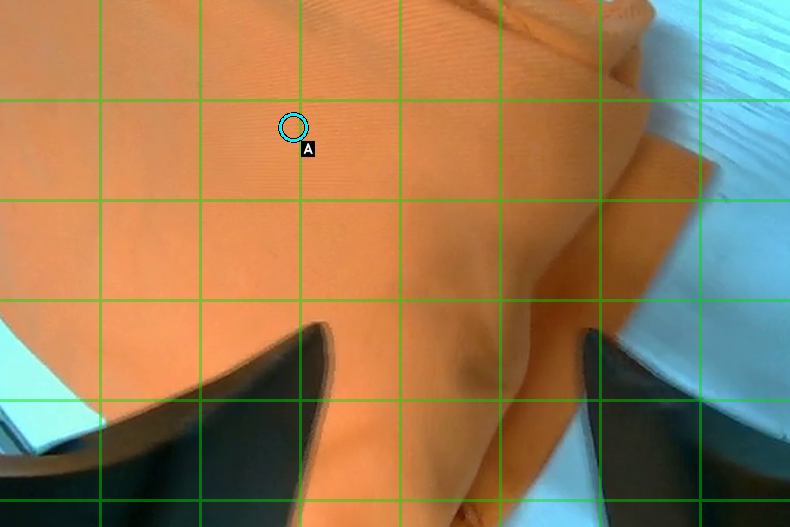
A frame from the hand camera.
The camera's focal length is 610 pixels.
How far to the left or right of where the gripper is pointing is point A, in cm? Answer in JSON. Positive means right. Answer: {"right_cm": -5.4}
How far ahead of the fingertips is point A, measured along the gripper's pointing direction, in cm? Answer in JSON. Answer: {"answer_cm": 7.8}
